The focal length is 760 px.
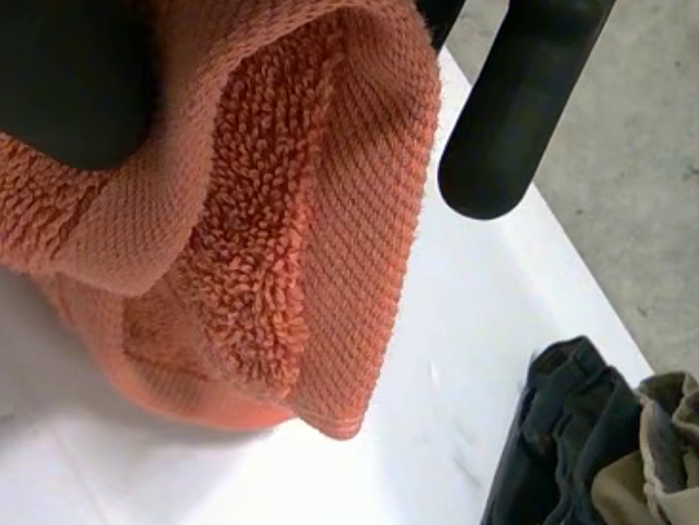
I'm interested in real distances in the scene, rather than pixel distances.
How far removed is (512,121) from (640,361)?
1.900 feet

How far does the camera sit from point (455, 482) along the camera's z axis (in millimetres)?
297

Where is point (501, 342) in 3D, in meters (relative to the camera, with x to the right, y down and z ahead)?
(0.076, 0.040, 0.402)

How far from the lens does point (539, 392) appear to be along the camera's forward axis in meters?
0.372

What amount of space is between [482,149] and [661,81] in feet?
1.767

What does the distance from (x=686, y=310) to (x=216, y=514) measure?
546mm

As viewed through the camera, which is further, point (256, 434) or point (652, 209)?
point (652, 209)

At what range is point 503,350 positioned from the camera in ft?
1.305

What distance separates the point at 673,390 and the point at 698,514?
0.651 ft

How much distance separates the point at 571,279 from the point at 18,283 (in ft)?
1.596

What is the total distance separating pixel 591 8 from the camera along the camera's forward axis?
0.117 m

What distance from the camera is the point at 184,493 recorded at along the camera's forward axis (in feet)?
0.608

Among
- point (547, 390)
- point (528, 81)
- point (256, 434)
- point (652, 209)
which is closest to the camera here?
point (528, 81)

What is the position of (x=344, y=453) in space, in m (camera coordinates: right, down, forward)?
(-0.002, 0.060, 0.248)

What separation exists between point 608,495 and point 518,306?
0.177 metres

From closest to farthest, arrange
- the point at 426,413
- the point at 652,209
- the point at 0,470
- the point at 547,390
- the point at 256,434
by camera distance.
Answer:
the point at 0,470, the point at 256,434, the point at 426,413, the point at 547,390, the point at 652,209

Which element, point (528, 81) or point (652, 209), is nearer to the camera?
point (528, 81)

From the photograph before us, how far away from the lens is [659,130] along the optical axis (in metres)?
0.611

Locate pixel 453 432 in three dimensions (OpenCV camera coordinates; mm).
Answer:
(40, 67, 313)

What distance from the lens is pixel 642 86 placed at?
605 mm

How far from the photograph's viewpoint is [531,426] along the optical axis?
0.348 m

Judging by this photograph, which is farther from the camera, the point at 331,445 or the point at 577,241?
the point at 577,241

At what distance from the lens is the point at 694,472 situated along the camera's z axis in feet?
1.031
